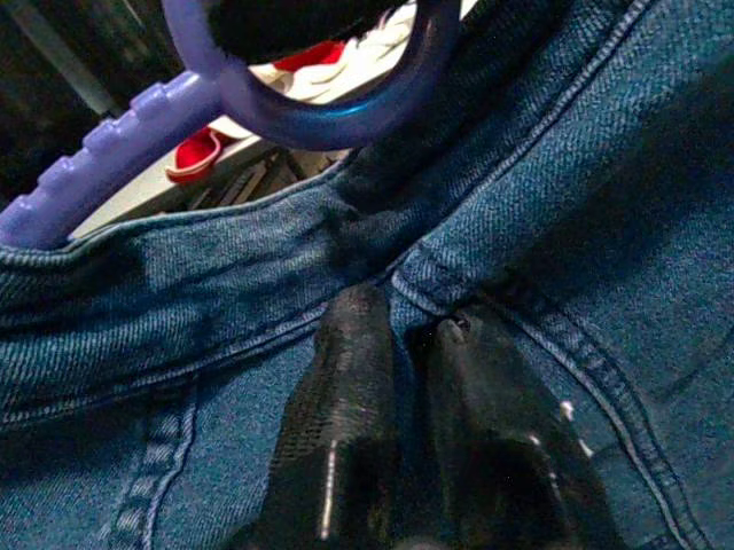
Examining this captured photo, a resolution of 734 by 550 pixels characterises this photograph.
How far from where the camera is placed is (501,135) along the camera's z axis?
8.5 cm

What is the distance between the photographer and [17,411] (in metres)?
0.081

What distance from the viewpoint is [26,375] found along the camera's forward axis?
0.078 m

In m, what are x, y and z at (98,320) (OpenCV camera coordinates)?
(-0.050, 0.008, 0.084)

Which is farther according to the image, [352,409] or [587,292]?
[587,292]

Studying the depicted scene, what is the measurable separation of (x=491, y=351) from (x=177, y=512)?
0.072m

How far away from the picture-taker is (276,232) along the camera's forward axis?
10.3 centimetres

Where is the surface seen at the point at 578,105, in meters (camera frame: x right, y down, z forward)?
(0.033, -0.027, 0.074)

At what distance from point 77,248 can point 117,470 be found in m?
0.050

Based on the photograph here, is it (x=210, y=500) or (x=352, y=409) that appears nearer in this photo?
(x=352, y=409)

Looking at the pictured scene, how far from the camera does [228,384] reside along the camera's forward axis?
0.337 feet

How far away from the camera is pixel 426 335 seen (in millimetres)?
88

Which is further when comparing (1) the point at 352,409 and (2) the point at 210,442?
(2) the point at 210,442

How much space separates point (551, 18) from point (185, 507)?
11.4cm

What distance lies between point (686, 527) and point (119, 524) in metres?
0.122

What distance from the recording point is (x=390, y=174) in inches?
4.00

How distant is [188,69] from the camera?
0.236 feet

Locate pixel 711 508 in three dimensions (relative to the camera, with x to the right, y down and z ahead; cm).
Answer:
(7.6, 5.2, 10.5)

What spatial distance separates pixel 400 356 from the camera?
3.45 inches

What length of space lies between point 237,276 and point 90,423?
0.138 feet
